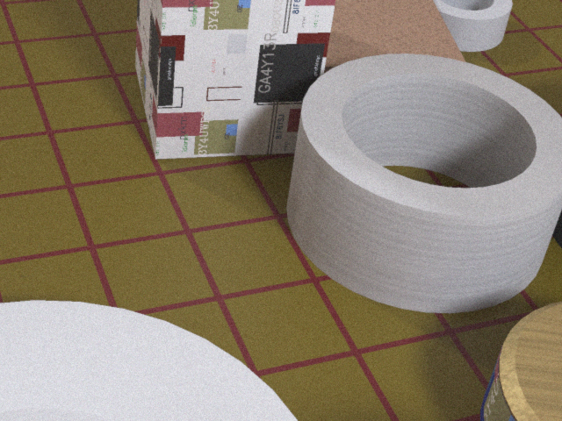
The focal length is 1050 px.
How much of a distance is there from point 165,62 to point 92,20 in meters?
0.131

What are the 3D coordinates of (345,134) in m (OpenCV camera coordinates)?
(0.024, -0.029, 0.398)

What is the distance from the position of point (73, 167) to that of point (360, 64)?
0.128 m

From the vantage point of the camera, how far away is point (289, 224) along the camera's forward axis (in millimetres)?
427

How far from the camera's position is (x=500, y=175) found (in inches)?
17.45

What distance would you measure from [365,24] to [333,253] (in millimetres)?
148

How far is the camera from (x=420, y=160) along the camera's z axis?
0.466 m

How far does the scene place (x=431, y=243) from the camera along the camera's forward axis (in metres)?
0.376

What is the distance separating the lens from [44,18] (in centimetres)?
53.1

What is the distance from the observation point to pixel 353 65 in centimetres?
43.7

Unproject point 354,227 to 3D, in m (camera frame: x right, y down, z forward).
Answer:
(0.027, 0.006, 0.385)

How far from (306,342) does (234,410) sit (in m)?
0.052

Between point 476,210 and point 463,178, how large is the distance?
0.093 meters

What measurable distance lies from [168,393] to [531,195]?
0.149 m

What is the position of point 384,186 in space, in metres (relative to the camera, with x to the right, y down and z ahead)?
(0.037, -0.009, 0.375)

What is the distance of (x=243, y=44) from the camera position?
42.3 centimetres

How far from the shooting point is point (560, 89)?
1.751 ft

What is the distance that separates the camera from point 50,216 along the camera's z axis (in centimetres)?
41.5
